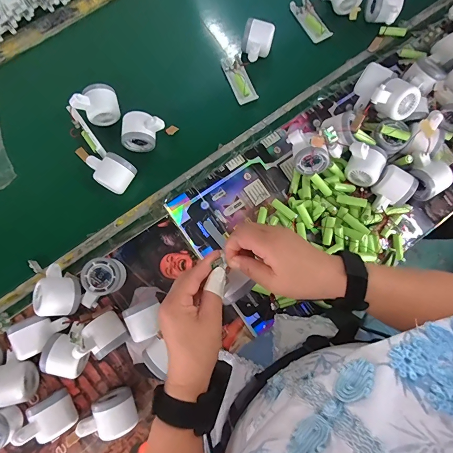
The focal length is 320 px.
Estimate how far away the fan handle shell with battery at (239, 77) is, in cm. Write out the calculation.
Edges: (228, 57), (249, 102)
Physical span: about 10.0 cm
Span in the image = sqrt((249 - 228)^2 + (102 - 57)^2) = 50 px
Distance = focal length * physical span / span in the image = 320 * 10.0 / 50 = 64.0 cm
